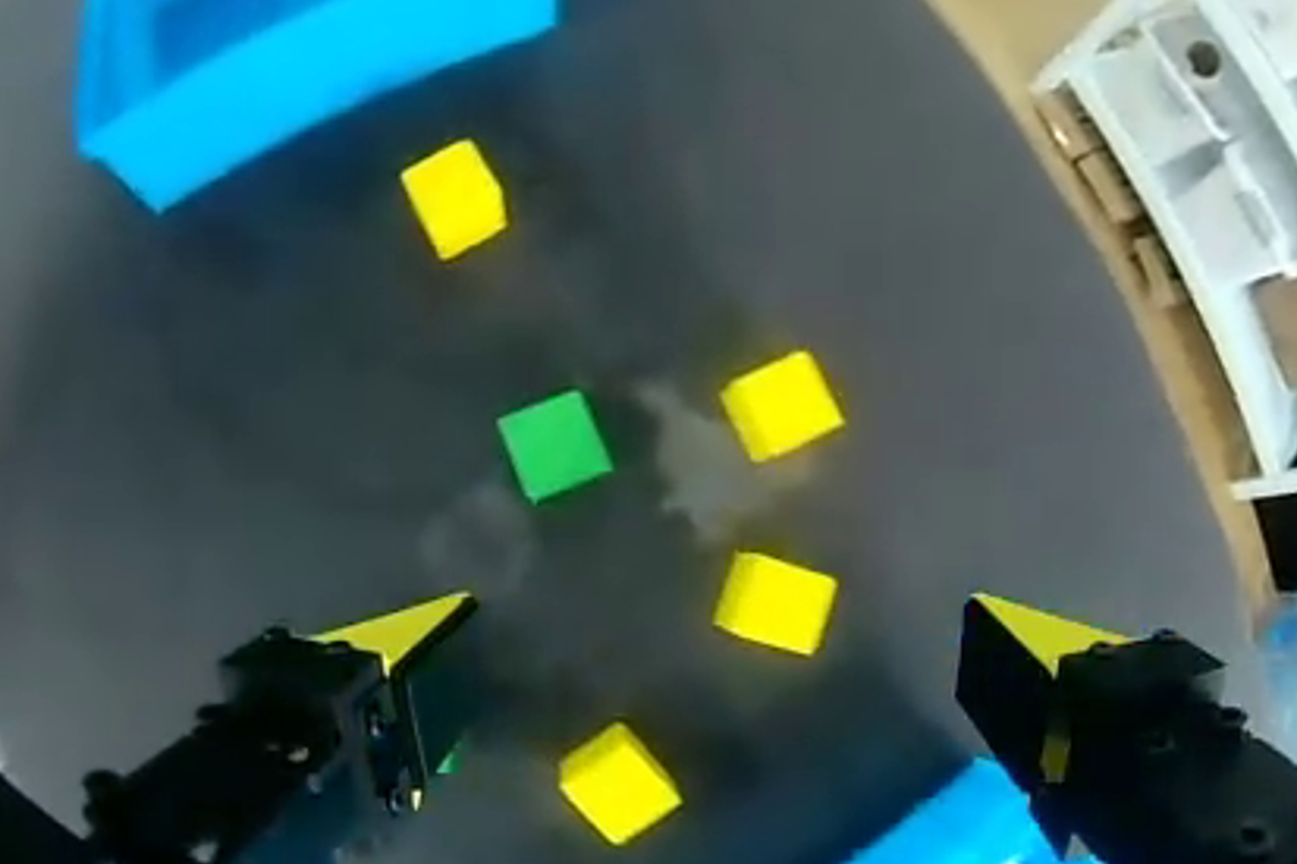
If this image were mirrored left-to-right, would the sharp-edged yellow cube @ (777, 601) then be to the left or right of the green cube @ (554, 444)?
(A) left (B) right
Answer: (A)
Would a block dropped immediately to the image-left of the green cube @ (554, 444) crowd the space between the green cube @ (554, 444) and the sharp-edged yellow cube @ (777, 601)?
(A) yes (B) no
Answer: (B)
